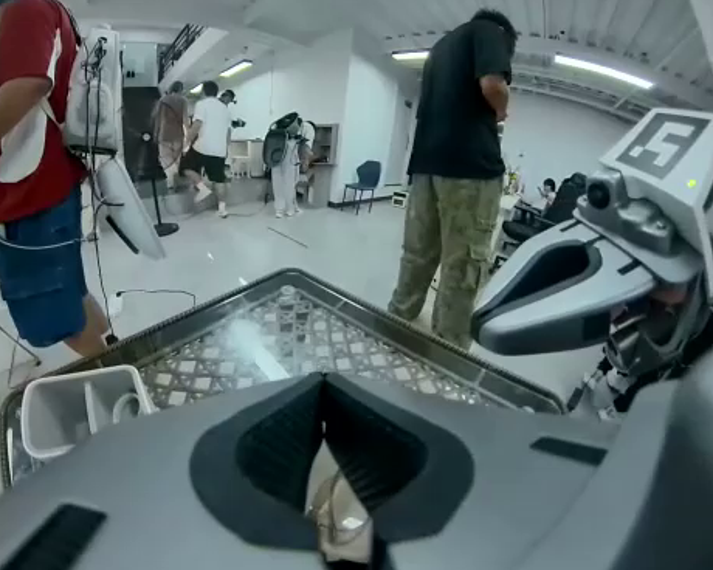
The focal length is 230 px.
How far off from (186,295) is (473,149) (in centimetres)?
174.8

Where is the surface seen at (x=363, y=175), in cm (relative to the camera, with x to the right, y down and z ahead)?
(14.5, -171.6, 344.1)

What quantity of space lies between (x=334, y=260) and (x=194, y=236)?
1.51 m

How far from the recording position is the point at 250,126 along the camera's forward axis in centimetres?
369.3

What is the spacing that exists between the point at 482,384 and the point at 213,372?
16.23 inches

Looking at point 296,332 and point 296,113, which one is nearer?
point 296,332

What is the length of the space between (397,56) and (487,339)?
3.96 metres

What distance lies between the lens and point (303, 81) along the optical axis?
2815 mm

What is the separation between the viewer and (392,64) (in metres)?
2.99

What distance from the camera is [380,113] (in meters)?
3.33

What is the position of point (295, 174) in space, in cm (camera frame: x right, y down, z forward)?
(-72.7, -136.0, 257.5)

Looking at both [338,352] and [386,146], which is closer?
[338,352]

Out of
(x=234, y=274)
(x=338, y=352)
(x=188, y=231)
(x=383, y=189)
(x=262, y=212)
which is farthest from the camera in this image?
(x=383, y=189)

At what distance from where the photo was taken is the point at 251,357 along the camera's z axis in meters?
0.33

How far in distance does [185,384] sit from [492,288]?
359 mm

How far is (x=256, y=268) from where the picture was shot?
1754 millimetres

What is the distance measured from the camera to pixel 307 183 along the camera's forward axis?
3162mm

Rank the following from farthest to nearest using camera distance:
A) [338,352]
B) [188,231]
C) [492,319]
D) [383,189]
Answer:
[383,189]
[188,231]
[338,352]
[492,319]

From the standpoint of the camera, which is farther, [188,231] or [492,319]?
[188,231]

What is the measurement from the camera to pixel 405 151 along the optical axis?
437.6 centimetres

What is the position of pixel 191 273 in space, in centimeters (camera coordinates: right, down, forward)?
(-126.7, -6.7, 152.4)

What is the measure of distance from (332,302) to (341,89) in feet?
11.57

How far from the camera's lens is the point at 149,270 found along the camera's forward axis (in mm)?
1416
